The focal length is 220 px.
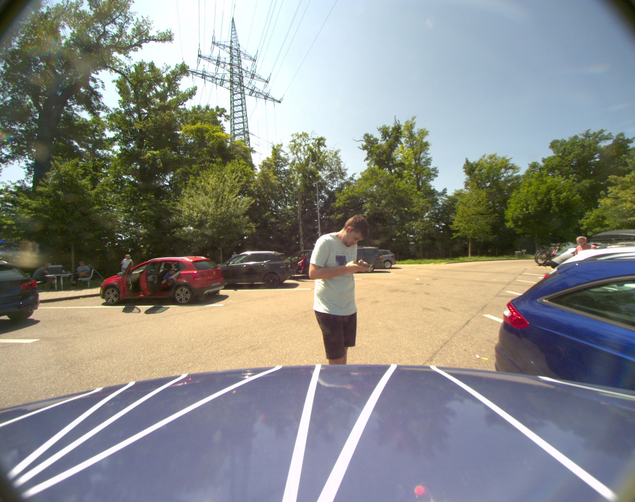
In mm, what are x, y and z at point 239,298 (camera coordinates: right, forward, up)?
(-2876, 8142, -1655)

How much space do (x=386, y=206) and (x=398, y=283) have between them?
746 inches

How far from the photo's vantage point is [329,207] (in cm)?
2817

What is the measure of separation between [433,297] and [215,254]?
66.1 feet

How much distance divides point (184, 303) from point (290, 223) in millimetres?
18806

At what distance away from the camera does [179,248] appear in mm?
20424

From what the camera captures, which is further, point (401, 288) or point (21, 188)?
point (21, 188)

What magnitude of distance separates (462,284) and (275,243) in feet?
60.9

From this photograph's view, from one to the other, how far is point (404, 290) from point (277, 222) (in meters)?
16.6

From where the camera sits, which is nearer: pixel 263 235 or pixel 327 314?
pixel 327 314

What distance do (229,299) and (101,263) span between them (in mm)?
18407

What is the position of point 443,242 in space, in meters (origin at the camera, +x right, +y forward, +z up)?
(19.38, 34.72, 1.72)

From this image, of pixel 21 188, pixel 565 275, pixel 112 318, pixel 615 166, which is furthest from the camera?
pixel 615 166

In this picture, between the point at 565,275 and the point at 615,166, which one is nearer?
the point at 565,275

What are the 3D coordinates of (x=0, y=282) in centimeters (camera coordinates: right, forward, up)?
(-777, 544, -72)

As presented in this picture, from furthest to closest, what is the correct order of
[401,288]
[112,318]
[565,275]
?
[401,288] > [112,318] > [565,275]

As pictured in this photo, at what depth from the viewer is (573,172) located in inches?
1928

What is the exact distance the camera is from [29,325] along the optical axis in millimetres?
5683

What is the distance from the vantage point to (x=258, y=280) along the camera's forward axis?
9.52 m

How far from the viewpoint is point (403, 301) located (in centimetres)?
700

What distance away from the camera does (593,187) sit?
50.9 m

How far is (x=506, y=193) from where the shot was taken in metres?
44.3

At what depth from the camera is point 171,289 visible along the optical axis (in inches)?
280
